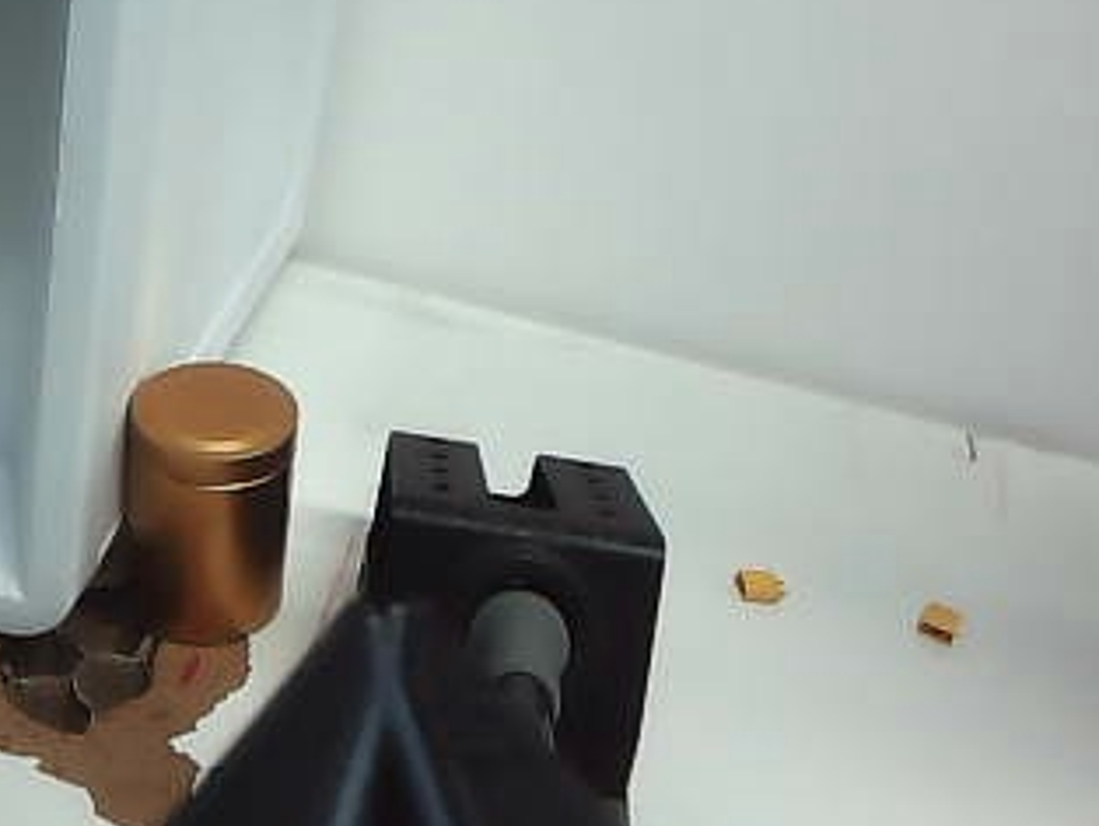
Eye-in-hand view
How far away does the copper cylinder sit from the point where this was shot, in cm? 42.5 cm.
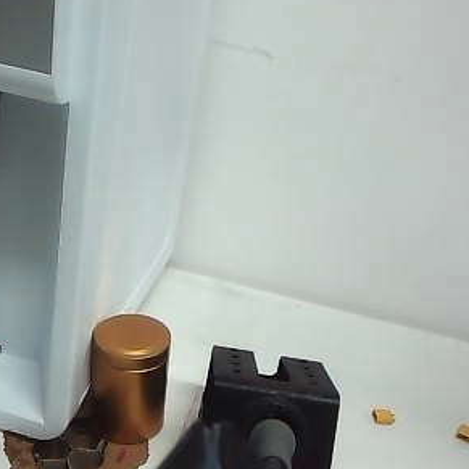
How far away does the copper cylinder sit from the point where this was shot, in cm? 42.3 cm.
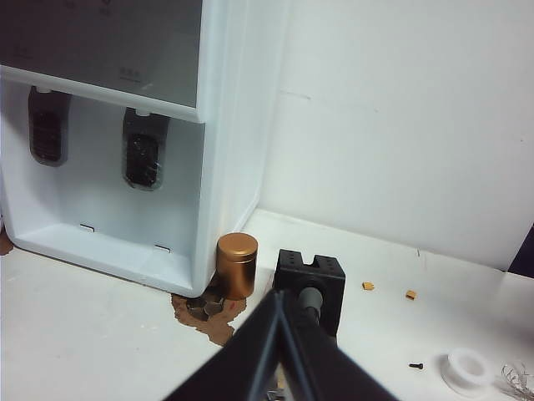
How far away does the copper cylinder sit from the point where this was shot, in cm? 42.4 cm.
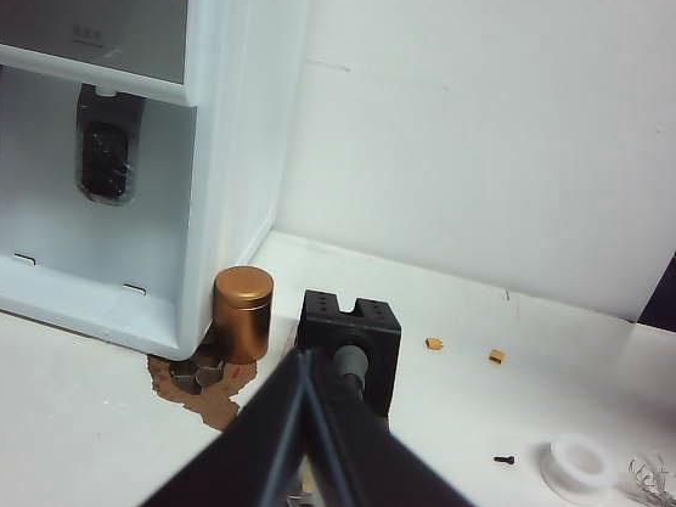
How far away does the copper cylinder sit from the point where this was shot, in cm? 42.5 cm.
